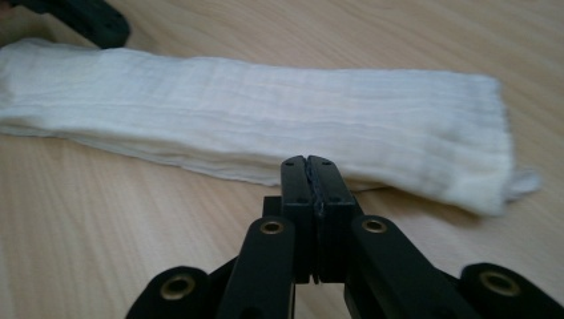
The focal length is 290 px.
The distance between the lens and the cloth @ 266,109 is 15.7 cm.
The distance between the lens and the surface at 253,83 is 16.7 cm.
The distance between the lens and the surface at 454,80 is 15.1 cm.
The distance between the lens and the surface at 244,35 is 20.8 cm.
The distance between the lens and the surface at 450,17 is 19.0 cm.
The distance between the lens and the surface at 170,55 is 20.7 cm.
